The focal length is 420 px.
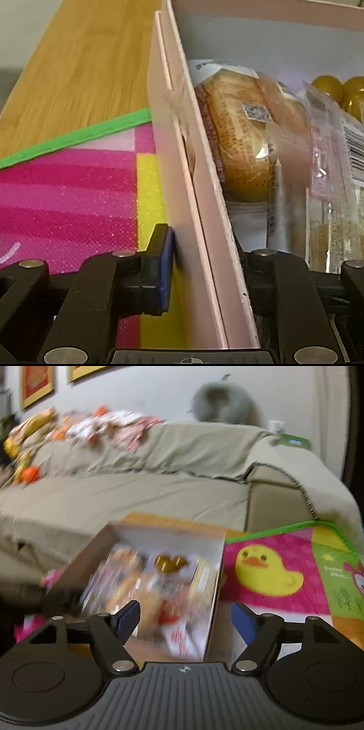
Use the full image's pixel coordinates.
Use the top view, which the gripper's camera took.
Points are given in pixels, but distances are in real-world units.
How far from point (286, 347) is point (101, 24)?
1.006ft

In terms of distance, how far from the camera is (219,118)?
182mm

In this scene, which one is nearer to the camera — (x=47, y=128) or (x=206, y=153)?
(x=206, y=153)

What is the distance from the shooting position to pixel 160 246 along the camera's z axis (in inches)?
4.97

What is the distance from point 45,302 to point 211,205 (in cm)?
5.4

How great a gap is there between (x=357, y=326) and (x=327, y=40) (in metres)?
0.20

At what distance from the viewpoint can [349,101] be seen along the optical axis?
8.54 inches

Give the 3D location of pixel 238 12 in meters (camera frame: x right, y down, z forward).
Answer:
(0.031, -0.092, 0.219)

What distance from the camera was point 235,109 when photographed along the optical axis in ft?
0.60

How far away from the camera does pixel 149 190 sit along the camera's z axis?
0.643 feet

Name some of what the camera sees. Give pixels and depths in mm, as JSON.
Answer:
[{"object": "pink cardboard box", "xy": [183, 121], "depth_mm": 154}, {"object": "wooden table", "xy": [87, 64], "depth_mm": 278}]

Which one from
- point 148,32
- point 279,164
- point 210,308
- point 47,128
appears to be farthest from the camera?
point 148,32

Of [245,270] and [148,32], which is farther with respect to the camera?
[148,32]

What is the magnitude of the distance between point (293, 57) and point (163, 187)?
0.392ft

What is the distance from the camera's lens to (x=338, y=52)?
238 mm

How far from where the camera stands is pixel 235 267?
0.331 ft

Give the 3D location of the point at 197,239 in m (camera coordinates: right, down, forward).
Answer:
(0.004, 0.017, 0.121)

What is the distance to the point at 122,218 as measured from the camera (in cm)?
18.3
